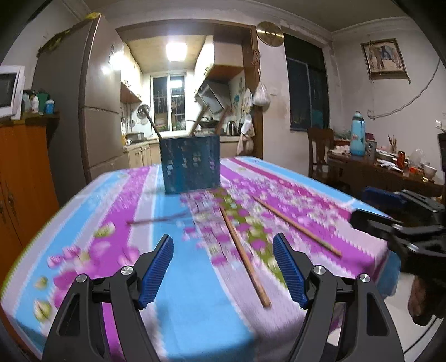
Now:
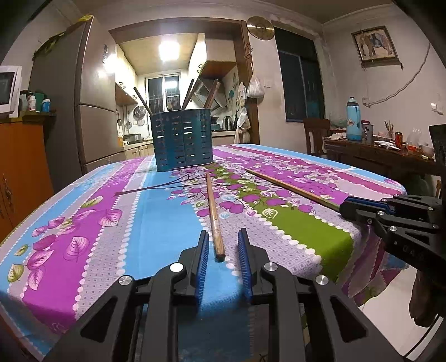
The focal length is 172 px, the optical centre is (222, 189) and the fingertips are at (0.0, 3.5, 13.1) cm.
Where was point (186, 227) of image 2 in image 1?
[206, 281]
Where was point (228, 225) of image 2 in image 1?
[240, 277]
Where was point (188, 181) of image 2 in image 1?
[198, 215]
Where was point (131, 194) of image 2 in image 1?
[144, 227]
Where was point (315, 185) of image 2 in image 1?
[316, 228]
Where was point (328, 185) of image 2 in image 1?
[328, 229]
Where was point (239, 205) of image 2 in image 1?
[248, 254]
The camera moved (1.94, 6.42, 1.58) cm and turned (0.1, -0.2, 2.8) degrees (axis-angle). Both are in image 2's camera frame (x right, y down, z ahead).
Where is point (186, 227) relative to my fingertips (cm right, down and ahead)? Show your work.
Match in image 1: (206, 281)
Lens distortion: too large to triangulate
Depth by eye ≈ 15.7 cm
Right of the camera ≈ -3.4 cm
Down from the camera ≈ 3.6 cm
From the fingertips = (right, down, depth) − fingertips = (-3.4, 3.6, 15.7) − (0.0, 3.5, 13.1) = (-3.4, 0.1, 2.6) cm
Is that point where the fingertips would close? no
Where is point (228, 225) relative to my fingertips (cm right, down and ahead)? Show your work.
Match in image 1: (240, 277)
Lens distortion: too large to triangulate
Depth by eye ≈ 15.7 cm
Right of the camera = (x − centre x) × depth / focal length = (228 − 222) × 15.7 / 172 = 0.5 cm
Down from the camera = (y − centre y) × depth / focal length = (225 − 189) × 15.7 / 172 = 3.3 cm
From the fingertips = (right, down, depth) − fingertips = (0.5, 3.3, 15.7) − (0.0, 3.5, 13.1) = (0.5, -0.2, 2.6) cm
Is that point where the fingertips would close? no
